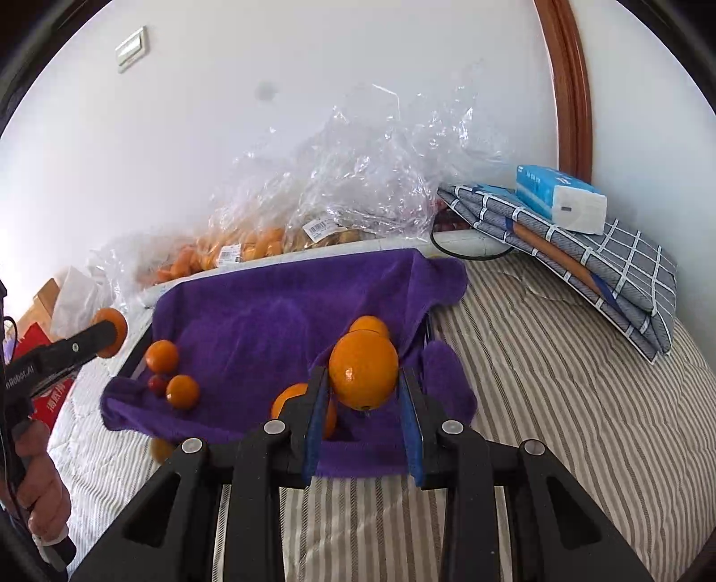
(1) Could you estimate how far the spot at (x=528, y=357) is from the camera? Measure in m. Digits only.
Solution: 0.191
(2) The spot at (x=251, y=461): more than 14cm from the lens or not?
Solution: no
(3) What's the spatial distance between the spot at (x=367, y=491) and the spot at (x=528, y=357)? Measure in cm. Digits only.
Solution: 15.7
